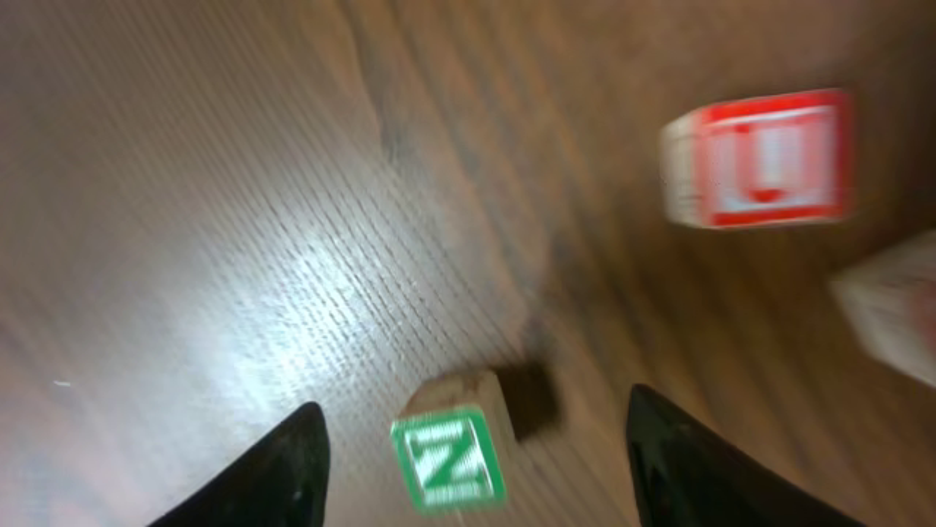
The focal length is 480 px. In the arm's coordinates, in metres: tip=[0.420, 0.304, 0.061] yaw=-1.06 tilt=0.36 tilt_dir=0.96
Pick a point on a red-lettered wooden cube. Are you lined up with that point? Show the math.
Red-lettered wooden cube: pixel (755, 151)
Where the gripper would land: (496, 343)
Offset right in the picture ≈ 0.064 m
Offset up in the picture ≈ 0.059 m
Picture right, in the arm's axes = (cos(yaw), sin(yaw)) = (cos(-1.06), sin(-1.06)) = (0.489, -0.872)
Picture up, in the arm's axes = (-sin(yaw), cos(yaw)) = (0.872, 0.489)
Move = offset right · picture right + offset up · picture up = 0.064 · (0.489, -0.872) + 0.059 · (0.872, 0.489) = (0.083, -0.027) m
New position = tip + move = (0.420, 0.304) + (0.083, -0.027) = (0.503, 0.277) m
Distance to move = √(0.083² + (-0.027)²) = 0.087 m
Lined up (within 0.02 m)? 0.087 ≥ 0.02, so no
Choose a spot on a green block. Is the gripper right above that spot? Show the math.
Green block: pixel (443, 445)
Where the gripper would land: (496, 343)
Offset right in the picture ≈ -0.013 m
Offset up in the picture ≈ -0.024 m
Picture right, in the arm's axes = (cos(yaw), sin(yaw)) = (cos(-1.06), sin(-1.06)) = (0.489, -0.872)
Picture up, in the arm's axes = (-sin(yaw), cos(yaw)) = (0.872, 0.489)
Move = offset right · picture right + offset up · picture up = -0.013 · (0.489, -0.872) + (-0.024) · (0.872, 0.489) = (-0.027, 0.000) m
New position = tip + move = (0.420, 0.304) + (-0.027, 0.000) = (0.393, 0.304) m
Distance to move = √((-0.027)² + 0.000²) = 0.027 m
Lined up (within 0.02 m)? 0.027 ≥ 0.02, so no
